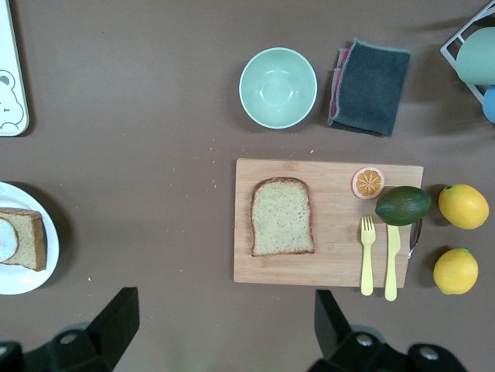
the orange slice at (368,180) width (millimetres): 55
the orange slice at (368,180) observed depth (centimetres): 52.3
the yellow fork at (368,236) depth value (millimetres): 539
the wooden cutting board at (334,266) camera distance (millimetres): 566
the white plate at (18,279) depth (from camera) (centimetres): 57.7
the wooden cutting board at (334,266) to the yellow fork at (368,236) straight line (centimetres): 8.6
